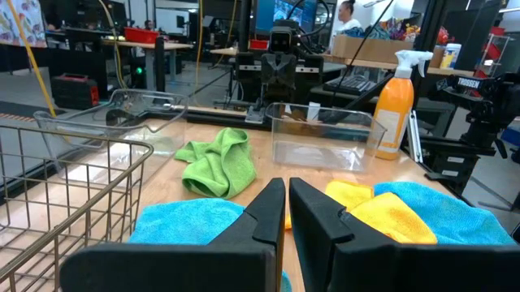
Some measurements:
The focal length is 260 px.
(1) With the gripper at the image centre, which of its sides is more likely to bump the blue towel at (463, 224), left or right?
A. right
B. left
Solution: A. right
(2) Which of the image's two halves, right or left, should you print if you want the part of the blue towel at (463, 224) in the print?
A. left
B. right
Solution: B. right
